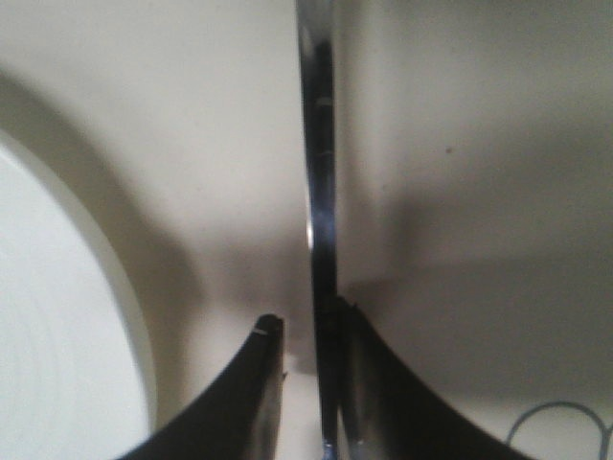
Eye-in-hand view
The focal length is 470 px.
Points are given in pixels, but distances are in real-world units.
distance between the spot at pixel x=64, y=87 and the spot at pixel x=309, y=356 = 0.10 m.
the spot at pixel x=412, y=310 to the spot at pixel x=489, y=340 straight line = 0.02 m.
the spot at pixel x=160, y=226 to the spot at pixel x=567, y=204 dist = 0.11 m.
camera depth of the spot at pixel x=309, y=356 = 0.14 m.
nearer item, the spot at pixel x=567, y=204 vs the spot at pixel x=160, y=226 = The spot at pixel x=567, y=204.
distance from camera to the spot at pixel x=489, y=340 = 0.13 m.
